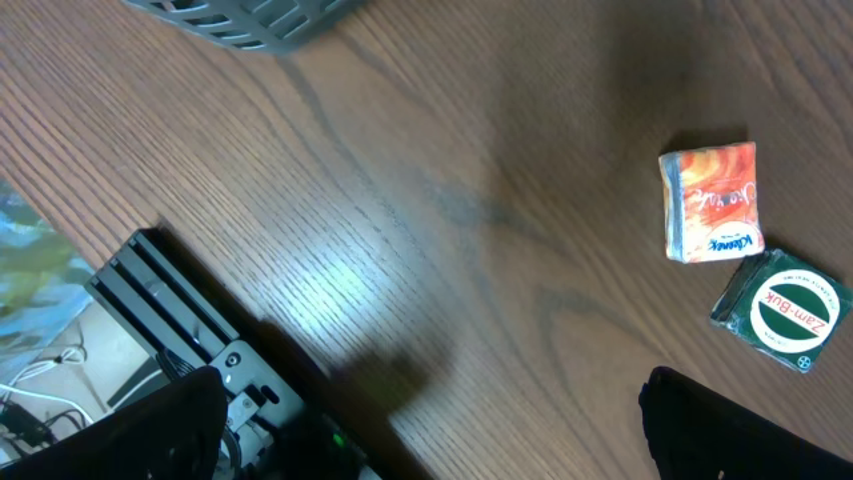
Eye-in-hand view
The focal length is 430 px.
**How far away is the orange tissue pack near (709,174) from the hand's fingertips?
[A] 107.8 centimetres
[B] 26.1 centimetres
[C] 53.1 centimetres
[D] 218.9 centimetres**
B

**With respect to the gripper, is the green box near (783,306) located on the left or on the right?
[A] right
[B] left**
A

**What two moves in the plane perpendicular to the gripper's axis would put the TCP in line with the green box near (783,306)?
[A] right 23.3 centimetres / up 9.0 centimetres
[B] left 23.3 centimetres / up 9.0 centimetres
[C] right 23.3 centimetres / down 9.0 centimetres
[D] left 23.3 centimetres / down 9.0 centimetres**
C

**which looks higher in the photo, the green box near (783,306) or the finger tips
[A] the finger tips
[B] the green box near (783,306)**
B

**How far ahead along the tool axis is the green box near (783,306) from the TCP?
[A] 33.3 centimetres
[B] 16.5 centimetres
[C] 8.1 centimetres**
B

